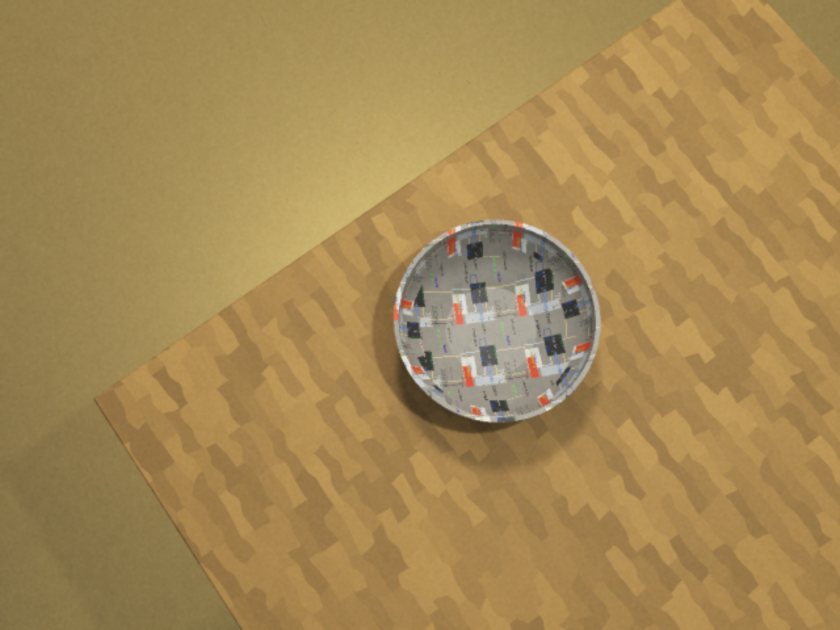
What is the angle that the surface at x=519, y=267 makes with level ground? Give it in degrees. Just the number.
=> 39
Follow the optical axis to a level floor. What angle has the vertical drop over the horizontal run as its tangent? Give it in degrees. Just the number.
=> 78
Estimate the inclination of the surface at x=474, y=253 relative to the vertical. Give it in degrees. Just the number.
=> 44
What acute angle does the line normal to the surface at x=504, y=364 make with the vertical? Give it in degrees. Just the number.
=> 0
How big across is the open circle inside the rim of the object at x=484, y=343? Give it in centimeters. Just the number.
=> 16.6
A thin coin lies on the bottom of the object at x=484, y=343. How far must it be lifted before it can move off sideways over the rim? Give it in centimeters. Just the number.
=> 5.6
